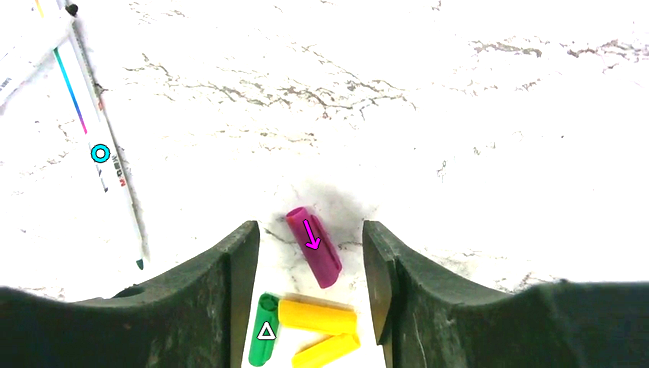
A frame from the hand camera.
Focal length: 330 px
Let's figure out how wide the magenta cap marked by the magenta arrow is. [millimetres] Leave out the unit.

15

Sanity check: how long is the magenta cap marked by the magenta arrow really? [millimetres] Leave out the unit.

42

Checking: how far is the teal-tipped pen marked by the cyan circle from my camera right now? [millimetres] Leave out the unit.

149

